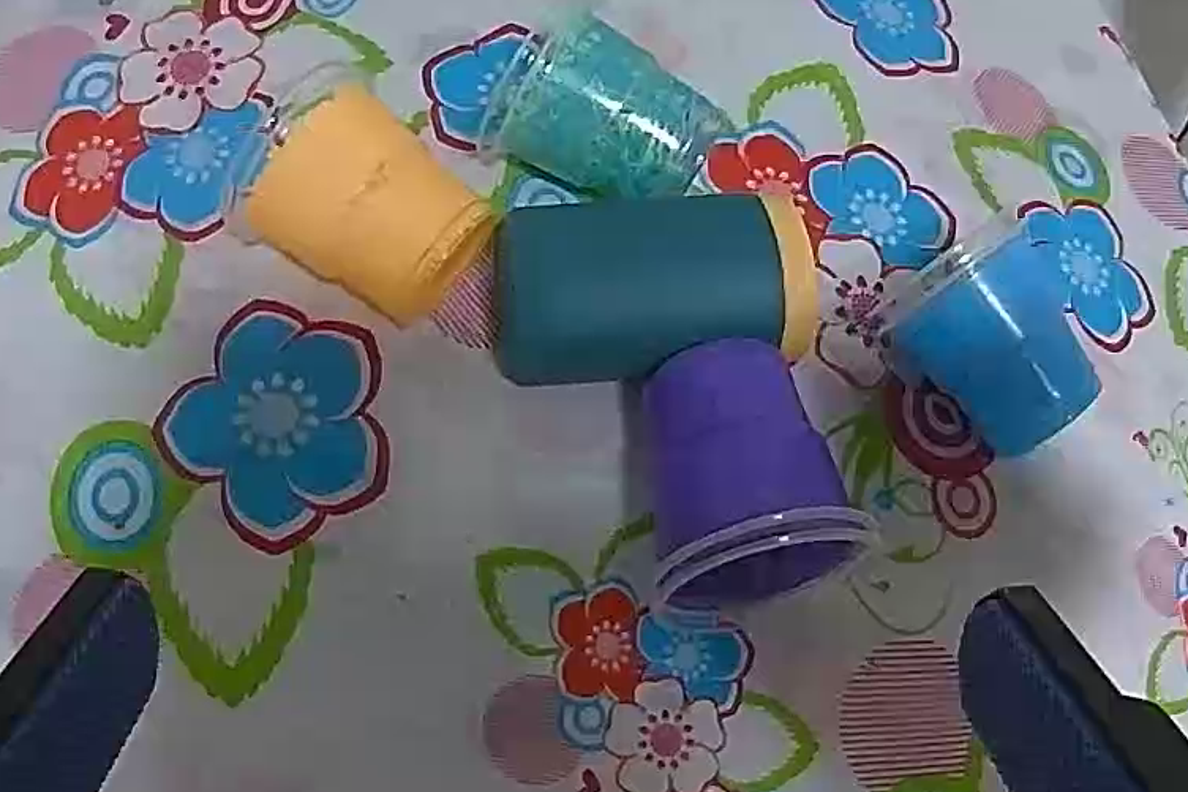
(1) Suppose a detector swapped the horizontal pixel positions of the purple cup @ (740, 473) and the blue cup @ (994, 342), with x growing rightward. Would the x-value it gives the purple cup @ (740, 473) be too small or too large?
Solution: Too large.
(2) If you rotated the image a full 360 degrees, which side of the blue cup @ (994, 342) would the purple cup @ (740, 473) be on, right or left?
Solution: Left.
(3) If a caption for this image read 'the orange cup @ (362, 199) is on the right, the teal glitter cup @ (616, 114) is on the left', would the caption contain an error?
Solution: Yes.
